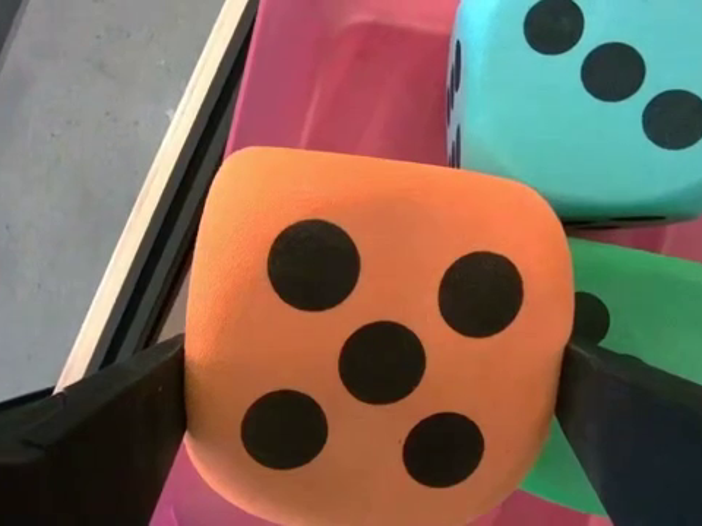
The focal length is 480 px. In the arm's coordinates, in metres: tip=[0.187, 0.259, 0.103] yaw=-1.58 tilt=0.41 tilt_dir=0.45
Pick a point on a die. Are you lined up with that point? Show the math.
Die: at (379, 306)
Spot straight below the gripper: (373, 349)
Error right in the image ≈ 0.003 m
Error up in the image ≈ 0.011 m
Image right, in the arm's axes = (cos(yaw), sin(yaw)) = (cos(-1.58), sin(-1.58)) = (-0.009, -1.000)
Image up, in the arm's axes = (-sin(yaw), cos(yaw)) = (1.000, -0.009)
Move = error right · image right + error up · image up = 0.003 · (-0.009, -1.000) + 0.011 · (1.000, -0.009) = (0.011, -0.003) m
Goal = tip + move = (0.187, 0.259) + (0.011, -0.003) = (0.198, 0.256) m
Distance to move = √(0.011² + (-0.003)²) = 0.011 m
Lined up (within 0.02 m)? 0.011 < 0.02, so yes
